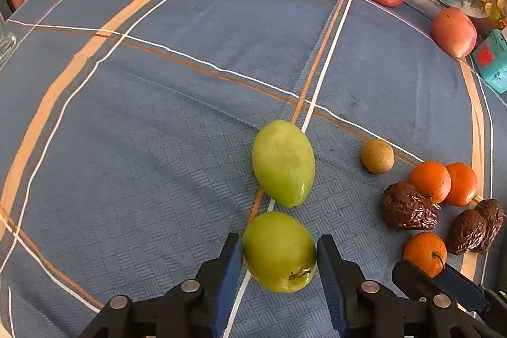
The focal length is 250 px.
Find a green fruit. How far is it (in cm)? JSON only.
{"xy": [280, 255], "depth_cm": 10.4}
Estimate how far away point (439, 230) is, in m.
0.174
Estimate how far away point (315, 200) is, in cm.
16.3
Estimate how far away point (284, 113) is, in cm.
17.9
